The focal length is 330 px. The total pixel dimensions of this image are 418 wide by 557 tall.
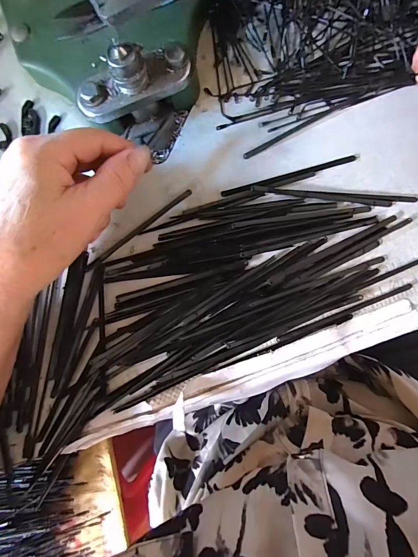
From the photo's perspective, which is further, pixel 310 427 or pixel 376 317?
pixel 310 427

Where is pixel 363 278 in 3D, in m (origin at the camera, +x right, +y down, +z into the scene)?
(0.109, 0.000, 0.232)

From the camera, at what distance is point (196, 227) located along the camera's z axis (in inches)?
9.62

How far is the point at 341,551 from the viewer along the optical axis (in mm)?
167

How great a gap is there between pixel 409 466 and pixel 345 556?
0.068 m

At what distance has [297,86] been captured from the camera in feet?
0.814

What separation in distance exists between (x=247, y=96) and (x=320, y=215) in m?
0.108

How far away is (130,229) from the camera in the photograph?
252mm

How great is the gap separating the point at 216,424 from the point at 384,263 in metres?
0.243

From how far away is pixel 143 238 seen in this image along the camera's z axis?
0.249m

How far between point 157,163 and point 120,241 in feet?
0.223

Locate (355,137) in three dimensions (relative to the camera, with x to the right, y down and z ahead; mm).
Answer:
(108, -104, 242)

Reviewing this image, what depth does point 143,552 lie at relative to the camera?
0.656ft

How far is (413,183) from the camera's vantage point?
0.780 ft

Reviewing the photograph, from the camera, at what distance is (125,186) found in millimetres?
200

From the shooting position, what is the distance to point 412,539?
160 millimetres

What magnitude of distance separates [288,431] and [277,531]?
0.303 ft

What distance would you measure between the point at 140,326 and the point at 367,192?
19.1 cm

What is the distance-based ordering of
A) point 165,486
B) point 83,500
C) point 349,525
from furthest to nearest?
point 83,500, point 165,486, point 349,525

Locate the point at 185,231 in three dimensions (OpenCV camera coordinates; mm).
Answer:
(-18, -35, 245)

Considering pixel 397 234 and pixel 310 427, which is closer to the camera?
pixel 397 234

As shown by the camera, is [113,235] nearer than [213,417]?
Yes

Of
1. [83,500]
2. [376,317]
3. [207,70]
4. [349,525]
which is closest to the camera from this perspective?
[349,525]
